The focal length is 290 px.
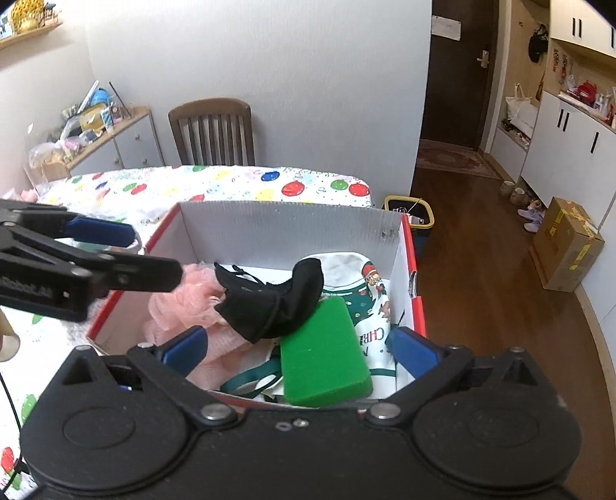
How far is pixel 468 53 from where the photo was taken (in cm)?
180.4

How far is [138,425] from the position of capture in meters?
0.045

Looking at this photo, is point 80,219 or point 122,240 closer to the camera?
point 80,219

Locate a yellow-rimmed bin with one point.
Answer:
(410, 212)

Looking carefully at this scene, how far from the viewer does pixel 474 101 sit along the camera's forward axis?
2131 mm

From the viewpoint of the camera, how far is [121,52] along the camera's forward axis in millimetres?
903

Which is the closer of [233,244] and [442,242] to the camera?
[233,244]

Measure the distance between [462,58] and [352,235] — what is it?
9.233ft

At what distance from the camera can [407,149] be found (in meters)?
1.179

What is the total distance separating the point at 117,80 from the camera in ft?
3.323

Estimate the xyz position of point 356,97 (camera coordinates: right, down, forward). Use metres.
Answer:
(0.227, -0.692, 1.047)

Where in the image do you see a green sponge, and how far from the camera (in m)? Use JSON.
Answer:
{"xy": [323, 354], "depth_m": 0.231}

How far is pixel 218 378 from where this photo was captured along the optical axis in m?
0.257

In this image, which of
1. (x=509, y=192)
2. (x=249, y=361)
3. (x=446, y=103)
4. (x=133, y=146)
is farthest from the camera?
(x=446, y=103)

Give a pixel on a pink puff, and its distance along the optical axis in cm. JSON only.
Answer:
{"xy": [185, 296], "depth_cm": 25.3}

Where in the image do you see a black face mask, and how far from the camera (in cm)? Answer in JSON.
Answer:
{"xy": [277, 304], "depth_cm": 25.0}

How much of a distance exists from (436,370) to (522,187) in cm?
261.8

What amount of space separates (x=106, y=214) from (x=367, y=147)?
1.082 m

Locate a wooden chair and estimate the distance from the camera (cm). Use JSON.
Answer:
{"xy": [212, 131], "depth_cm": 121.2}

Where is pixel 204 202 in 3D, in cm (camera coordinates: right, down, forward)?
(-12.1, -7.4, 33.3)

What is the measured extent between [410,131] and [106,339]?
129.4cm

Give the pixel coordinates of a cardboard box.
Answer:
[570, 246]

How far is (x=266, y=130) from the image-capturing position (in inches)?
47.48
